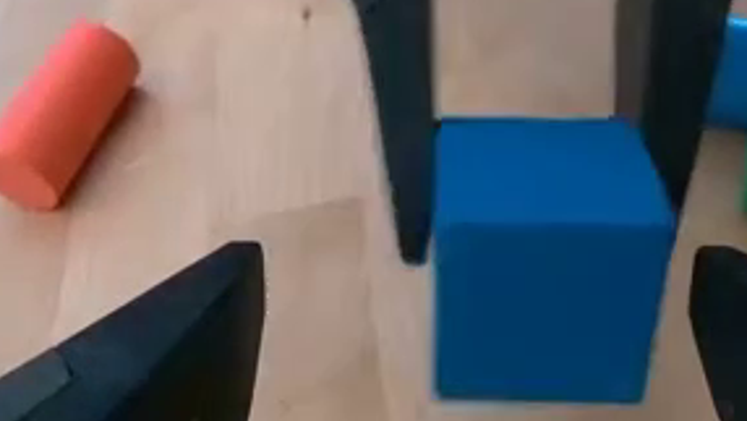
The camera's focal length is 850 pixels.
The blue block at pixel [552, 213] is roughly 0.029 meters across.
